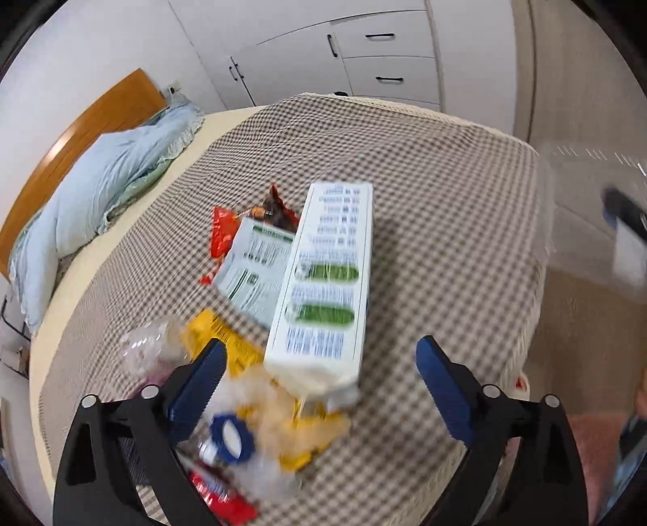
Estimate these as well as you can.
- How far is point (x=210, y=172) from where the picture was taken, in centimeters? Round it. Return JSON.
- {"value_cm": 57}
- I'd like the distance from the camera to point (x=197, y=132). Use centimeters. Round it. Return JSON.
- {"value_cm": 90}
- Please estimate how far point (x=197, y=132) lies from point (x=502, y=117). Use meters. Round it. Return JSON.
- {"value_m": 1.25}
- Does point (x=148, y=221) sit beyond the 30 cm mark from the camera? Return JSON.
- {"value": true}
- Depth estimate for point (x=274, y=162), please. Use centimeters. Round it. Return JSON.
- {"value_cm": 49}
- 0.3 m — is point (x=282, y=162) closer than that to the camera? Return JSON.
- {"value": false}
